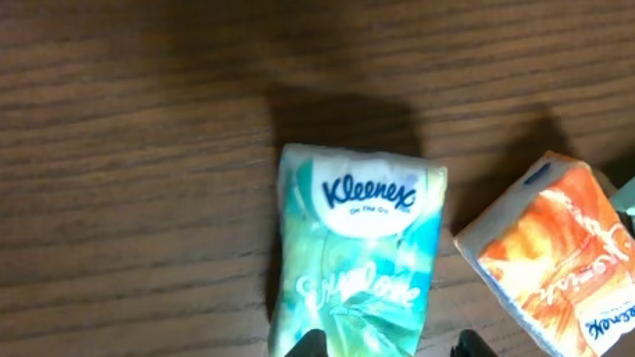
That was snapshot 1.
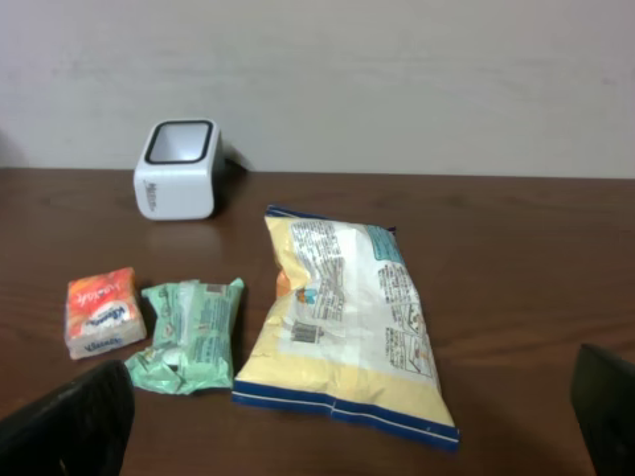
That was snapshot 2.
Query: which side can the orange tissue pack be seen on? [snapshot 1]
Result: right
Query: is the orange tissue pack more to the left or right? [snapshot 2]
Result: left
